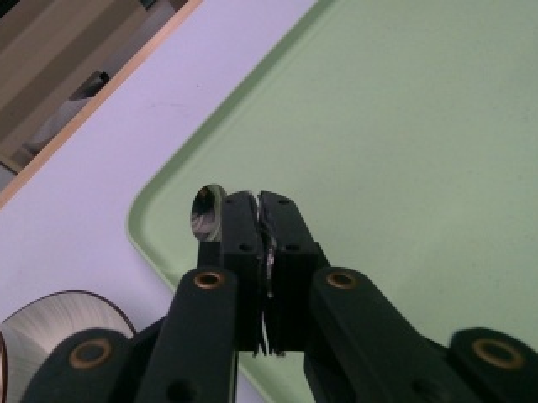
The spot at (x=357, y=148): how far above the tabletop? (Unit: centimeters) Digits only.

0.0

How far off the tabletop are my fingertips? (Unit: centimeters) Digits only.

7.7

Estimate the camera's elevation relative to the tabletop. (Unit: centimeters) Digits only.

16.2

